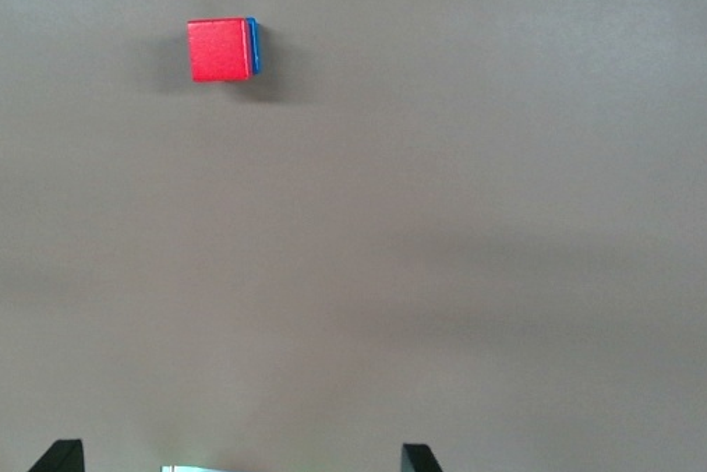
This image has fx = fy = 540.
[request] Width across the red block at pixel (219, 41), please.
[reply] 5.1 centimeters
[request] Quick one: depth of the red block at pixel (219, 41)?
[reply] 45.7 centimeters
